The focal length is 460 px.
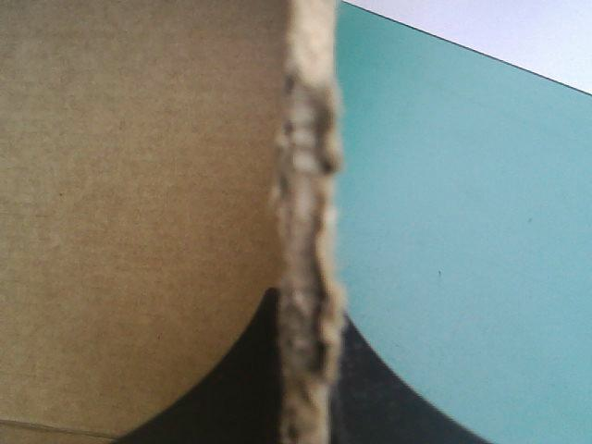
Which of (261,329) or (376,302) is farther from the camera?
(376,302)

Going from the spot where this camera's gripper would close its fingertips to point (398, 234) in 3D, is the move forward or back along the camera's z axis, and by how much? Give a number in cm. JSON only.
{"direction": "forward", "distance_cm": 26.5}

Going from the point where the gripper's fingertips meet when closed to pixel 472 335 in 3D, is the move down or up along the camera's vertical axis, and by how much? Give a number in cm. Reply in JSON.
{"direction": "down", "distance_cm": 7.1}

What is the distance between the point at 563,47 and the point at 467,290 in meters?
0.267

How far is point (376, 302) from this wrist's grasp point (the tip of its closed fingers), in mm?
257

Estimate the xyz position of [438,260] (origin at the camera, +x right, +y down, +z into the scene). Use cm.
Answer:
(11.8, 4.9, 37.7)

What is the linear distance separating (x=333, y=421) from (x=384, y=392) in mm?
13

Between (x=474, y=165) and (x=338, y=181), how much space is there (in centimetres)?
12.1

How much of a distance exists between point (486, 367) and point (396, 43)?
310mm

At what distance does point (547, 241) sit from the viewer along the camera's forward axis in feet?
1.234

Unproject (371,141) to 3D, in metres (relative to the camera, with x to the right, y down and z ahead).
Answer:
(0.071, -0.054, 0.423)

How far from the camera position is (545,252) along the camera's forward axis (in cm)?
37.3

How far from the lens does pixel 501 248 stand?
37.7 centimetres

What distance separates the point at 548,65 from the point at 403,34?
0.461ft

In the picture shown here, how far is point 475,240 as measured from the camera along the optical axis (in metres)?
0.381

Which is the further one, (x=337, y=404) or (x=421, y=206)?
(x=421, y=206)

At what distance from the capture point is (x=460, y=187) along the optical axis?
0.400m

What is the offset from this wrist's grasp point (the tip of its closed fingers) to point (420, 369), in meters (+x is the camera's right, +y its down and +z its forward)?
(0.093, 0.095, 0.223)

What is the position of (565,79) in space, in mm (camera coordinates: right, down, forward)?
(255, -114, 435)

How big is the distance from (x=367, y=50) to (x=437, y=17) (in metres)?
0.082

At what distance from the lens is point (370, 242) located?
38.6cm

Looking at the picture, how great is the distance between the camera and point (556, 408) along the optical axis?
329mm

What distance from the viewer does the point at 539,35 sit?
456 mm

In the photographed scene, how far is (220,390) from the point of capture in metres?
0.073

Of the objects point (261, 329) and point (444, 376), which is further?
point (444, 376)
